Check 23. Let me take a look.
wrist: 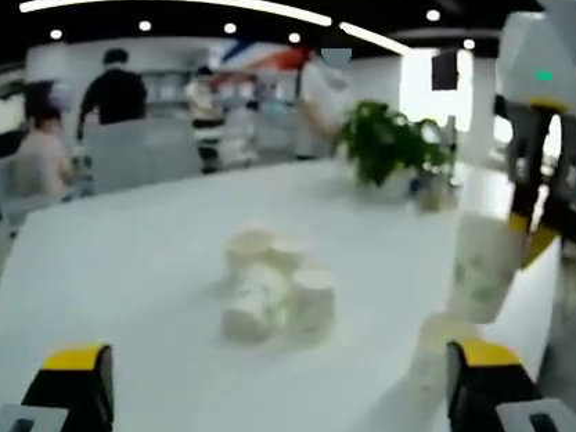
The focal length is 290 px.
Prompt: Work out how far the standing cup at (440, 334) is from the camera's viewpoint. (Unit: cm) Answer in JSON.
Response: {"value_cm": 23.6}

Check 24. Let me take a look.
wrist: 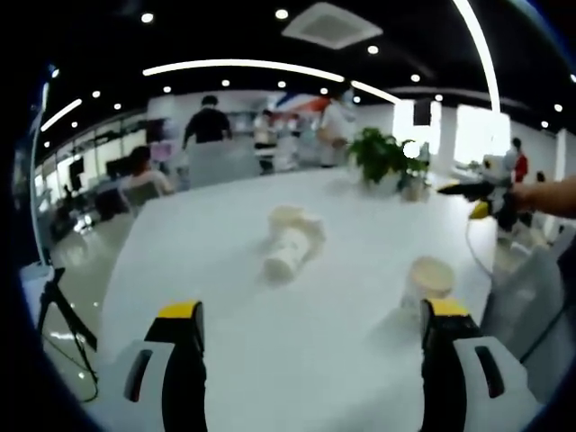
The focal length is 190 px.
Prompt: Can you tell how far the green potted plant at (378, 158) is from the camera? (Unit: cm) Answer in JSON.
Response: {"value_cm": 74.3}

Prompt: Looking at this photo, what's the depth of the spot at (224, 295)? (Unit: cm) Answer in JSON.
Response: {"value_cm": 28.8}

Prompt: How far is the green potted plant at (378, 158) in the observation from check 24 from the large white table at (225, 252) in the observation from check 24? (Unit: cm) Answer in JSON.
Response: {"value_cm": 67.8}

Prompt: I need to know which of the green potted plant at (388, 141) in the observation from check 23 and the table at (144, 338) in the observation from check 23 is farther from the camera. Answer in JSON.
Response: {"value": "green potted plant"}

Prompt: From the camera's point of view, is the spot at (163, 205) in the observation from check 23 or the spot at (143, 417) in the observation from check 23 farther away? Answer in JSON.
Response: {"value": "spot at (163, 205) in the observation from check 23"}

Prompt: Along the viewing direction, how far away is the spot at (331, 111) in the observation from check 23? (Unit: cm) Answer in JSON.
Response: {"value_cm": 154.9}

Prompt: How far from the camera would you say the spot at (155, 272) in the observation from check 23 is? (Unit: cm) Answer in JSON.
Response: {"value_cm": 48.2}

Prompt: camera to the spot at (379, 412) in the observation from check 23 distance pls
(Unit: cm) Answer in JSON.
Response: {"value_cm": 24.1}

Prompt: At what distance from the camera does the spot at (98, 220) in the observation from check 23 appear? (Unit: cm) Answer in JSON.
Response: {"value_cm": 69.3}

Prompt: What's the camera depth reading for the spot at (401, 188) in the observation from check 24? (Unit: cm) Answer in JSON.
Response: {"value_cm": 84.3}

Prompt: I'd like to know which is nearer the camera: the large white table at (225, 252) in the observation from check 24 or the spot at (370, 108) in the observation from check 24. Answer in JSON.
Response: {"value": "large white table at (225, 252) in the observation from check 24"}

